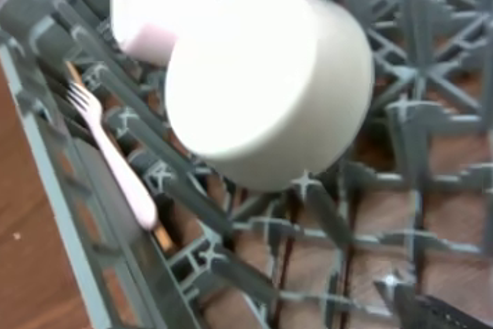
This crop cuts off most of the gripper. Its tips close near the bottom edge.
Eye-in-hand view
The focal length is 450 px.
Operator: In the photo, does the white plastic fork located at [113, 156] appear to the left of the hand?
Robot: yes
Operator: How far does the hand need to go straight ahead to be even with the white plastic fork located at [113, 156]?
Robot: Roughly 0.229 metres.
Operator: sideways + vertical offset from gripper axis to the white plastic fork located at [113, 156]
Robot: Left: 0.057 metres; down: 0.068 metres.
